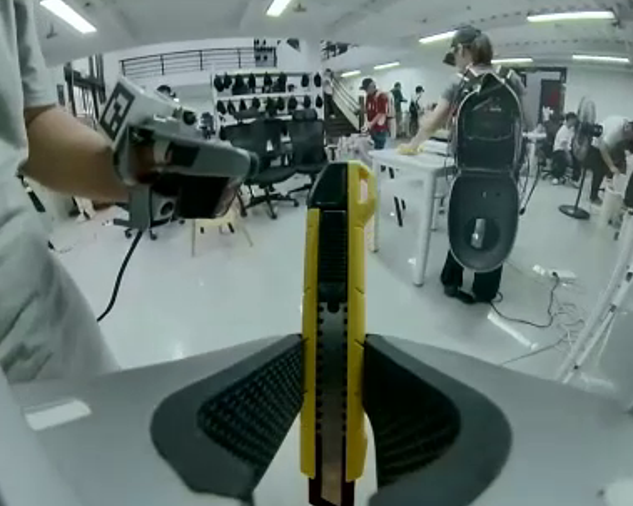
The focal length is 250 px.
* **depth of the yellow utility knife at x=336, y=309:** 11 cm
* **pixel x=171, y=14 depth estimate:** 256 cm
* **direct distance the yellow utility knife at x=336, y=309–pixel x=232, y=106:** 462 cm
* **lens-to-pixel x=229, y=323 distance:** 144 cm
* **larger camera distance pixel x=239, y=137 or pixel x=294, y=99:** pixel x=294, y=99
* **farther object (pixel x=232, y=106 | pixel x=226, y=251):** pixel x=232, y=106
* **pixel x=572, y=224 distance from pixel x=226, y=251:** 358 cm
